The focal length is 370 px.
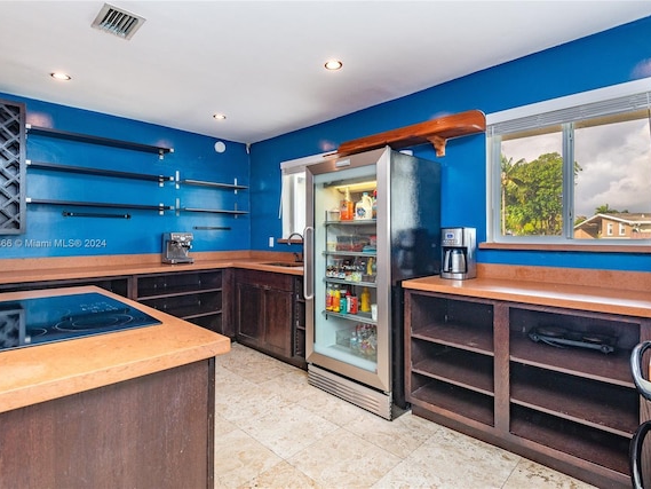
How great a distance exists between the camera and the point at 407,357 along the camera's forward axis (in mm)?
2577

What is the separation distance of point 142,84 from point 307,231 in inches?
72.5

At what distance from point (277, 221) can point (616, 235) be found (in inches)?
132

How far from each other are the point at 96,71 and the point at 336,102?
6.48 ft

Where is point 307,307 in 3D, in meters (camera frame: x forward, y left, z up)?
(3.20, 0.16, -0.55)

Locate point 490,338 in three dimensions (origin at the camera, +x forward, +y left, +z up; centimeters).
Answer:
(243, -109, -62)

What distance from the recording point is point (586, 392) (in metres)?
2.15

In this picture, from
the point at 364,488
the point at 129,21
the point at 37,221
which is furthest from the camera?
the point at 37,221

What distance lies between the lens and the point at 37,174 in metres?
3.45

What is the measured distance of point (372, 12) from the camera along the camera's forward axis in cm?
206

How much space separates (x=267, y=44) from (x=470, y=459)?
282cm

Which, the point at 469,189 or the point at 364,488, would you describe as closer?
the point at 364,488

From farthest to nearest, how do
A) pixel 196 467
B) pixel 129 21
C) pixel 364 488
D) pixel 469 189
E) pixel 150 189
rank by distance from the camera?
pixel 150 189 > pixel 469 189 > pixel 129 21 > pixel 364 488 > pixel 196 467

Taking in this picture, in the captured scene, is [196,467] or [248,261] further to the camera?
[248,261]

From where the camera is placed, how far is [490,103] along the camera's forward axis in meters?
2.74

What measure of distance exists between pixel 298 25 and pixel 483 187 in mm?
1727

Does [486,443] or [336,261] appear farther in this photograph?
[336,261]

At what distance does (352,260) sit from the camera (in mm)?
3310

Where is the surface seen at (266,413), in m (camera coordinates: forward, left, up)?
(2.58, 0.42, -1.19)

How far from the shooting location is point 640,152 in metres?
2.22

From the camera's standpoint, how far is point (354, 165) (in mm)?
2738

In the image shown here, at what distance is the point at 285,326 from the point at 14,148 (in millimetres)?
2838

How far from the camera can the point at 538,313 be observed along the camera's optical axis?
2.44m
